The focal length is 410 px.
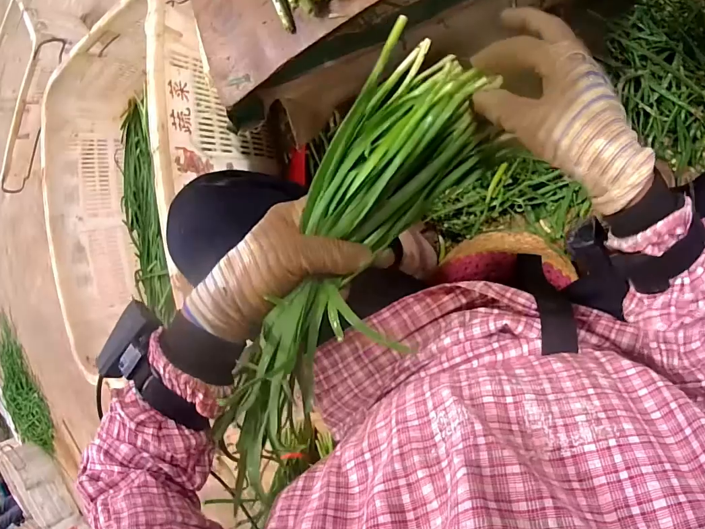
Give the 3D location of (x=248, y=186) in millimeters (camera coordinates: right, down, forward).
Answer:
(-106, -77, 405)

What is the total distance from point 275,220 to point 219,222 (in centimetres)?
11.8

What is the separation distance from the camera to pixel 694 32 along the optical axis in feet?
1.471

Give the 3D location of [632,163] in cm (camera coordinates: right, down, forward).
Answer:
(16.7, -6.1, 20.3)

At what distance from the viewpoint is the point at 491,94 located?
254mm

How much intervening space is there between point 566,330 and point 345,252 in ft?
0.638

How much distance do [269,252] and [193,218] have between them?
0.152 metres

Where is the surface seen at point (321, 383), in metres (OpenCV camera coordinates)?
(-0.034, 0.122, 0.415)

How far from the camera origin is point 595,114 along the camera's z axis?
0.674 ft

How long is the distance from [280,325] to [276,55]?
0.288 metres

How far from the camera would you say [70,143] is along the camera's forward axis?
0.766 metres

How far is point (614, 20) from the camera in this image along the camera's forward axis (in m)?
0.510

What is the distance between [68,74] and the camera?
67.9 centimetres

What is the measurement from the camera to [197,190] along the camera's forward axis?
0.395m

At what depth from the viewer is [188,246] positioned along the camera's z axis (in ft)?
1.331

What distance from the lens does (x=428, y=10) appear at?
1.500 feet
